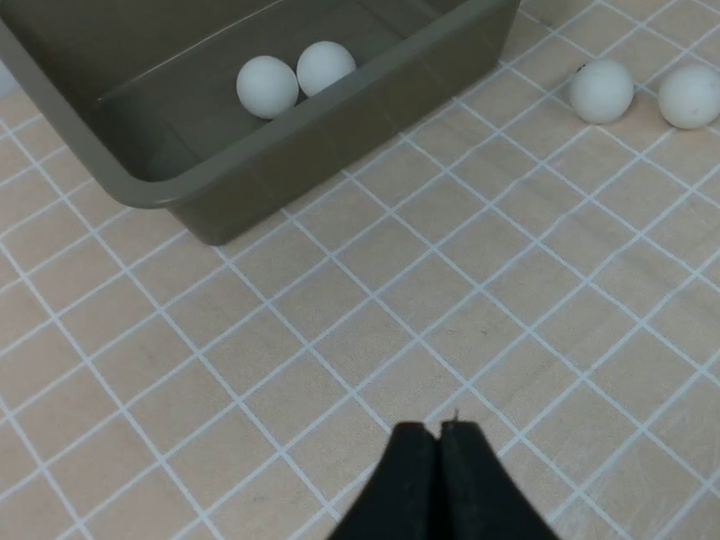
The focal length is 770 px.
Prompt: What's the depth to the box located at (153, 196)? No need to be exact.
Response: 383 mm

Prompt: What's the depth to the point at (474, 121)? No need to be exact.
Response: 511 mm

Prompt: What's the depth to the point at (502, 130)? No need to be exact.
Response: 503 mm

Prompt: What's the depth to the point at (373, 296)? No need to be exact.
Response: 443 mm

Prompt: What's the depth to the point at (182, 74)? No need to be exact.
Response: 565 mm

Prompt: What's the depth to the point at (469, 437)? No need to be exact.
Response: 106 mm

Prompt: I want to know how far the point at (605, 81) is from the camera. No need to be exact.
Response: 469 mm

